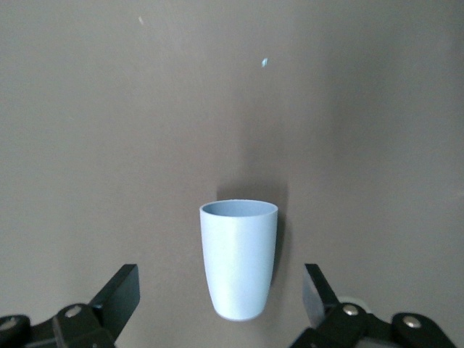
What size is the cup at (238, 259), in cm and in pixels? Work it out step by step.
True size ≈ 11.7 cm
Edge pixels: (238, 199), (238, 320)
Apparent size = 320 - 199 = 121 px
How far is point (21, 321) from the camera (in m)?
0.102
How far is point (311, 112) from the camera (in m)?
0.309
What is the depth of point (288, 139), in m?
0.310
